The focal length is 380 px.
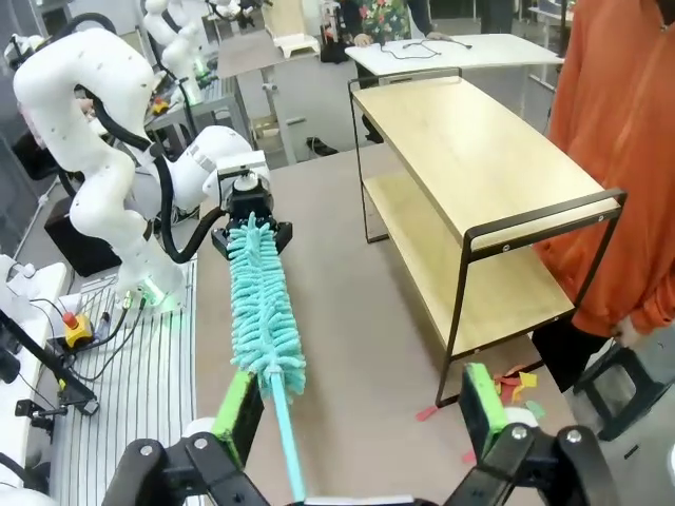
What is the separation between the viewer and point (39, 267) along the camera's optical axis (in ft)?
8.055

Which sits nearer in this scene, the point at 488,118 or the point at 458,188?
the point at 458,188

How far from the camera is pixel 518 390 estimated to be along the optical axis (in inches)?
21.18

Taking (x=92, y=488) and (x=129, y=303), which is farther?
(x=129, y=303)

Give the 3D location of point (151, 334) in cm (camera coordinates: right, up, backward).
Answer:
(-48.4, -19.1, -89.6)

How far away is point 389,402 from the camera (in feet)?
1.874

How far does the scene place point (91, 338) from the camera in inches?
35.05

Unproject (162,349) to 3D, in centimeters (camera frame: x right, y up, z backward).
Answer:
(-43.6, -22.1, -86.5)

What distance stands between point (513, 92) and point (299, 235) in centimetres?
322.4

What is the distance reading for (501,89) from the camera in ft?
10.385

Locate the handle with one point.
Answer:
[283,428]

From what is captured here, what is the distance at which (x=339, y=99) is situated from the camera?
3374 millimetres

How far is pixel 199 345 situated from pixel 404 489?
45.9 centimetres

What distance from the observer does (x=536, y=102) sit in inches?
121.64

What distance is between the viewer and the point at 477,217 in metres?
0.336

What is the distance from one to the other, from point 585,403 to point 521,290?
1205 mm

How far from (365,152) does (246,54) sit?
5.023 feet

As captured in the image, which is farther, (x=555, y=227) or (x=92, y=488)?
(x=92, y=488)
